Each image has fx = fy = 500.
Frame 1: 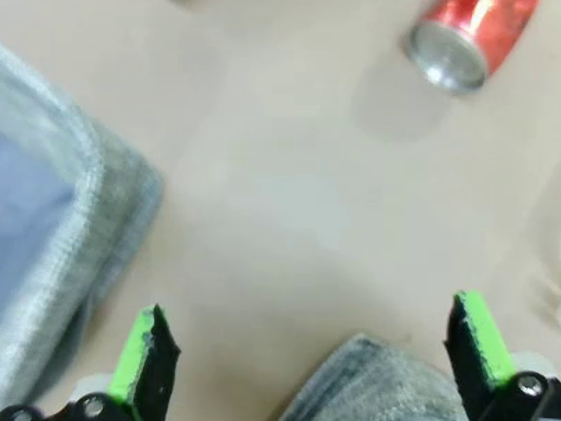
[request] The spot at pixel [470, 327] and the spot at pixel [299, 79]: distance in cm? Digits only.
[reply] 19.3
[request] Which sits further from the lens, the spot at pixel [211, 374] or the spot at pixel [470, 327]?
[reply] spot at pixel [211, 374]
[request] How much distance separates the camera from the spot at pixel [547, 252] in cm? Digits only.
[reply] 28.7
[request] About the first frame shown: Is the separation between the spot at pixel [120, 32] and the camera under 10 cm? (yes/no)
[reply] no
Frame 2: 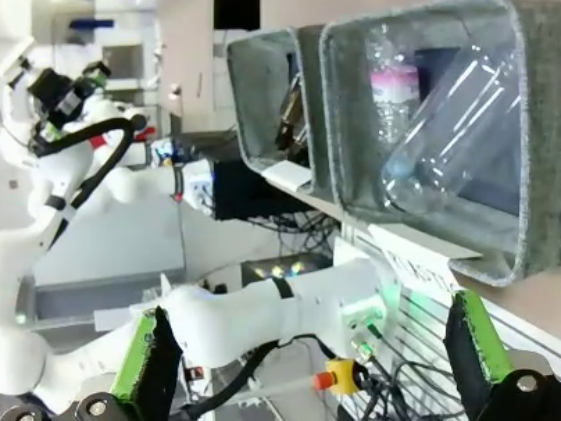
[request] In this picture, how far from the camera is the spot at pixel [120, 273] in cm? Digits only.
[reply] 543.1
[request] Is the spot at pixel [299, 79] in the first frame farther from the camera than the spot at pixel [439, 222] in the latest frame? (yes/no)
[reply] no
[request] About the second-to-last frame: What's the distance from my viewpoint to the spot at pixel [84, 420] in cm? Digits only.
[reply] 9.4
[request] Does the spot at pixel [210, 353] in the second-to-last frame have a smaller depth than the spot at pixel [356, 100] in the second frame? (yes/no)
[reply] yes
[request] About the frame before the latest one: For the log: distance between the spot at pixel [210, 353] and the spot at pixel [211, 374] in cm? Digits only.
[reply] 1.2
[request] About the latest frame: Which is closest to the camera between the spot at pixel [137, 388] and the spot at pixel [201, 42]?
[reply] spot at pixel [137, 388]
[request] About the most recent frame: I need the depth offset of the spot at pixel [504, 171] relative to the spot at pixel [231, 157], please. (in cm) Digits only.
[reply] -147.3
